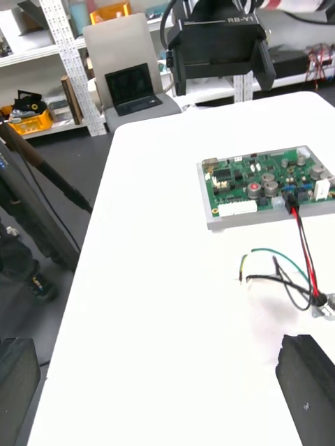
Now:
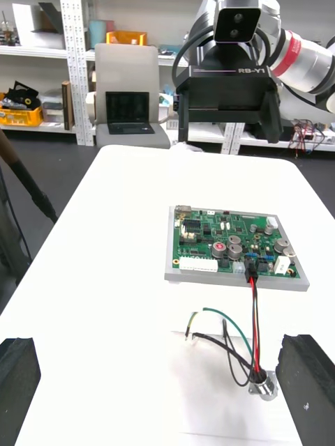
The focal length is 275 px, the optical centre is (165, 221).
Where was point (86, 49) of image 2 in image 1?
[75, 37]
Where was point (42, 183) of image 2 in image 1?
[69, 181]
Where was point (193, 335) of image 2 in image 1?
[247, 278]
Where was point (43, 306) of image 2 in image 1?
[103, 282]
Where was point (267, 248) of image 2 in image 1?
[303, 178]
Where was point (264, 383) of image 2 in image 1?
[326, 305]
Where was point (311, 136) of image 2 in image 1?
[330, 61]
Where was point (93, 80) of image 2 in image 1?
[90, 67]
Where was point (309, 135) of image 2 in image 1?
[327, 60]
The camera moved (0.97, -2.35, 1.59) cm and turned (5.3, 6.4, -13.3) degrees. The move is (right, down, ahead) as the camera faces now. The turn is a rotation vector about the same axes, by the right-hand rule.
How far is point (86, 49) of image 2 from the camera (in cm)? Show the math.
In image 1: (75, 37)
Lens distortion: too large to triangulate
Depth ≈ 227.9 cm
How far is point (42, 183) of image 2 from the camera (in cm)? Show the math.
In image 1: (69, 181)
Lens distortion: small
Corrected for the turn = (69, 181) rotated by (-5.3, -6.4, 13.3) degrees = (44, 180)
Disparity in y = 180 - 183 = -3 px, too small to triangulate
Depth ≈ 202.5 cm
